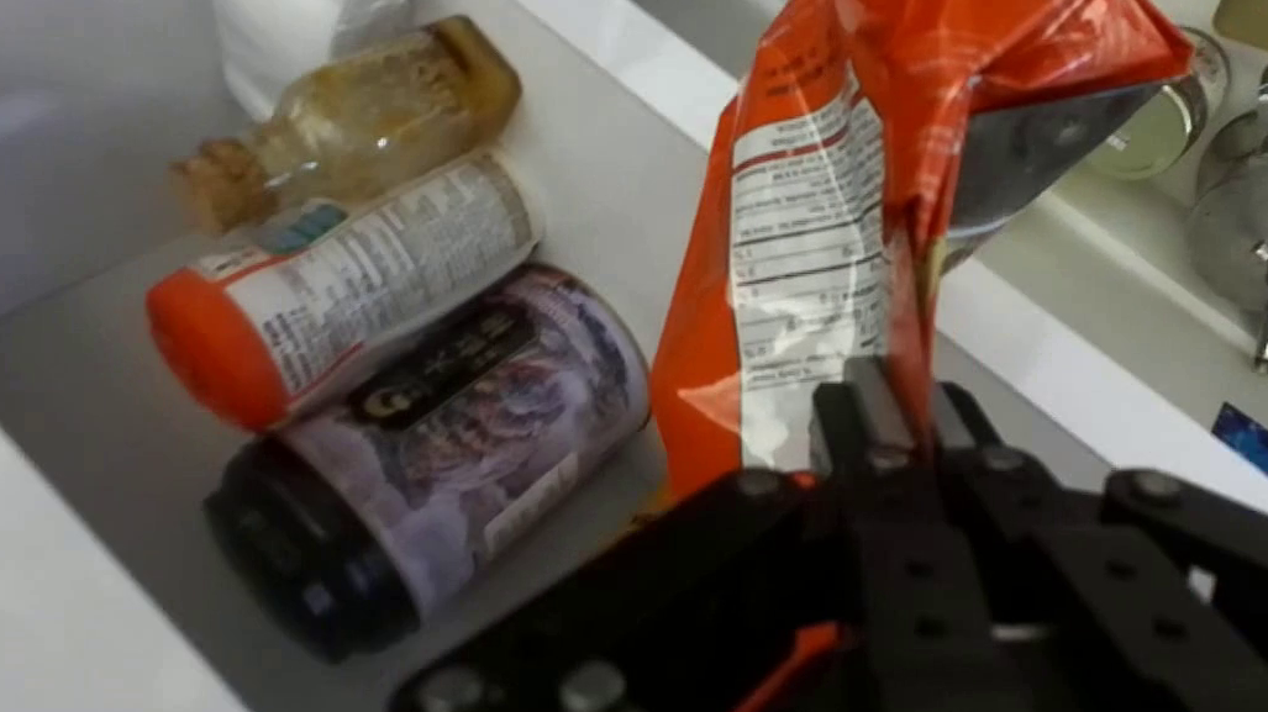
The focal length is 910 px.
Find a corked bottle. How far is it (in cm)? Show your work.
Pixel: (400, 105)
Edges: (190, 209), (503, 57)
Span in pixels = sqrt((503 - 190)**2 + (209 - 57)**2) = 348 px
Real span ~ 12.2 cm
Depth = focal length * real span / span in pixels = 910 * 12.2 / 348 = 31.9 cm
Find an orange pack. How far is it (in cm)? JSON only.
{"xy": [966, 16], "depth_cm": 14.7}
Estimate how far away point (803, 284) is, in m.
0.171
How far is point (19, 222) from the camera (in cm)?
40.7
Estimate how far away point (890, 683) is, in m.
0.081
